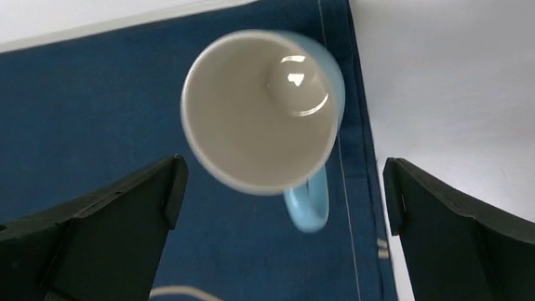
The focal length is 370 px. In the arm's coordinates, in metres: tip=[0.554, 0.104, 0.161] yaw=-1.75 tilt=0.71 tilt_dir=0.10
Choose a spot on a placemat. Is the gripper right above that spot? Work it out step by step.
Placemat: at (86, 112)
Where the gripper would land: (330, 112)
Offset right in the picture ≈ -0.219 m
Offset up in the picture ≈ -0.009 m
Picture right, in the arm's axes = (cos(yaw), sin(yaw)) = (cos(-1.75), sin(-1.75)) = (-0.178, -0.984)
Picture up, in the arm's axes = (-sin(yaw), cos(yaw)) = (0.984, -0.178)
Move = offset right · picture right + offset up · picture up = -0.219 · (-0.178, -0.984) + (-0.009) · (0.984, -0.178) = (0.030, 0.217) m
New position = tip + move = (0.554, 0.104) + (0.030, 0.217) = (0.584, 0.321) m
Distance to move = √(0.030² + 0.217²) = 0.219 m
Lined up (within 0.02 m)? 0.219 ≥ 0.02, so no
